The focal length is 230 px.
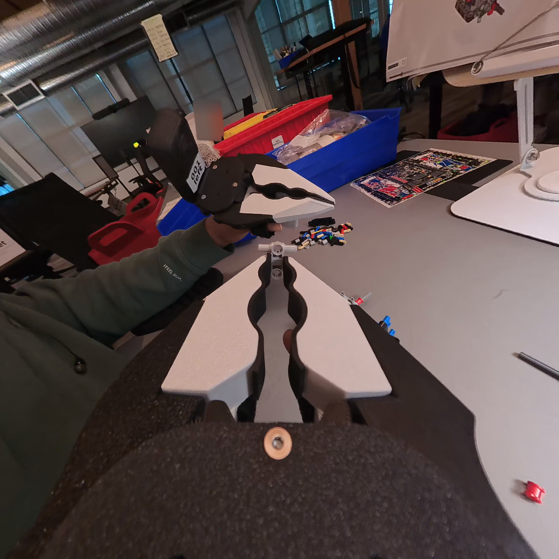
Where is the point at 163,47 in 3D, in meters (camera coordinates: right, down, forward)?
(-1.278, -2.552, 2.584)

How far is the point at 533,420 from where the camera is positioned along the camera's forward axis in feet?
0.540

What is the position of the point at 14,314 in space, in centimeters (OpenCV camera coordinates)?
(-31.8, 4.3, 28.2)

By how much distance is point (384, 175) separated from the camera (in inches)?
20.75

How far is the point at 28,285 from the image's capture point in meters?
0.350

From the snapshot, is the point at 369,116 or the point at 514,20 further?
the point at 369,116

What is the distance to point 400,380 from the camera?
0.218 feet

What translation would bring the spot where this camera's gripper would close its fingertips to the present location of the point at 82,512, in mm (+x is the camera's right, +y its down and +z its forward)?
(-34, 55, -112)

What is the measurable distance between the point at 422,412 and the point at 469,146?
62.9 centimetres

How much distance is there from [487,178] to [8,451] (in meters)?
0.654

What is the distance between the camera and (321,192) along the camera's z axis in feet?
0.799

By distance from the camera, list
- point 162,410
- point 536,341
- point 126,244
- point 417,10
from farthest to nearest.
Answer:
point 126,244 > point 417,10 > point 536,341 > point 162,410

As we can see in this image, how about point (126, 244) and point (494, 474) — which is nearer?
point (494, 474)

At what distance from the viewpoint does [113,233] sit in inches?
34.00

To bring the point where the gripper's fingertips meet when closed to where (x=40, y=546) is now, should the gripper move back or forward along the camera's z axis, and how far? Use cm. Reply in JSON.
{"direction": "back", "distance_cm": 11.3}

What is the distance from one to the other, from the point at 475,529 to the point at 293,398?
21.3cm

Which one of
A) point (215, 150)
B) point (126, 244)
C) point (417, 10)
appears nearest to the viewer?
point (417, 10)

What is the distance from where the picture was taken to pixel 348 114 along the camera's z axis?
0.570 meters

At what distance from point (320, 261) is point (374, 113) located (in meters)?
0.443

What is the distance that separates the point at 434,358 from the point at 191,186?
0.304 meters

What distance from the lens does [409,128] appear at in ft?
8.581

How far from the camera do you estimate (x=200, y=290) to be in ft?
1.385

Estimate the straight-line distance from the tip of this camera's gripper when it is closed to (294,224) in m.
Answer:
0.143

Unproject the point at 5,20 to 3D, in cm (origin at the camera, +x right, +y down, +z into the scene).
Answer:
(-403.4, -381.9, 345.5)

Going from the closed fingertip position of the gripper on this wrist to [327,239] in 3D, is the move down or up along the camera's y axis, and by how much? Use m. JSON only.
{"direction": "up", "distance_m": 0.057}

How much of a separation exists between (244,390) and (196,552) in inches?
1.37

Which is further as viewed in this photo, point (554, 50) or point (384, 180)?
point (384, 180)
